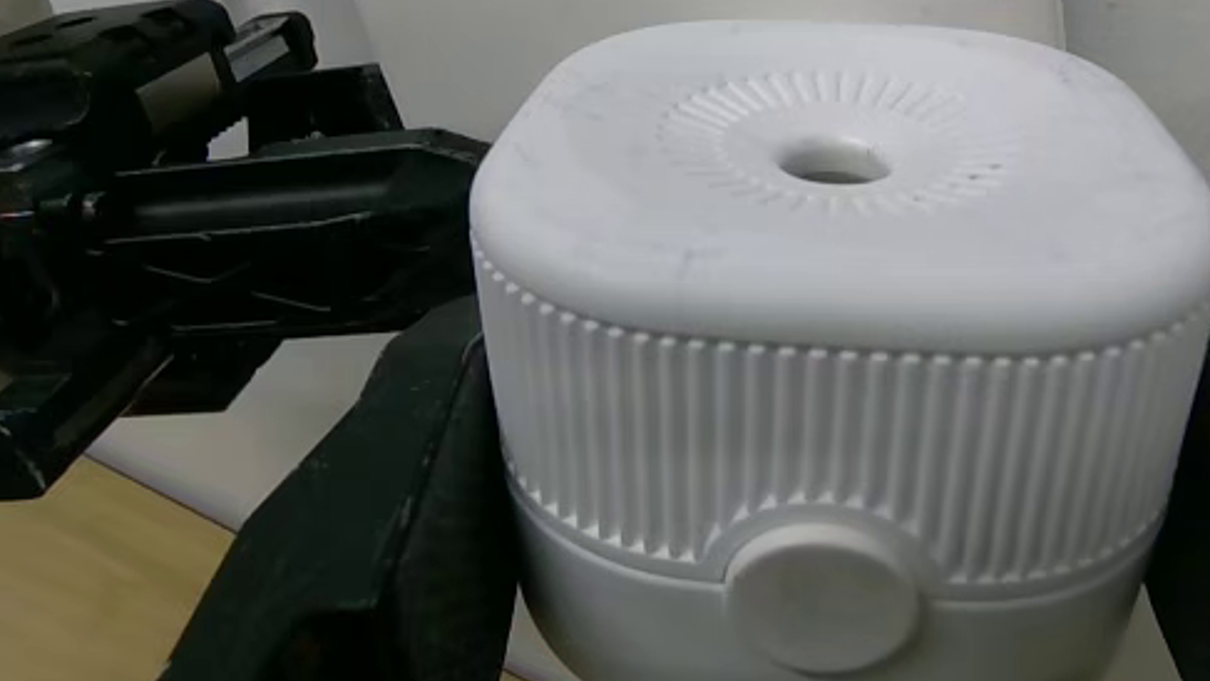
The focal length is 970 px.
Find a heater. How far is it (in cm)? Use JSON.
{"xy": [841, 376], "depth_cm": 6.1}
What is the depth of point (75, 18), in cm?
14.6
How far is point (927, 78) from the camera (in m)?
0.093
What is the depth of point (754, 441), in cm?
6.3
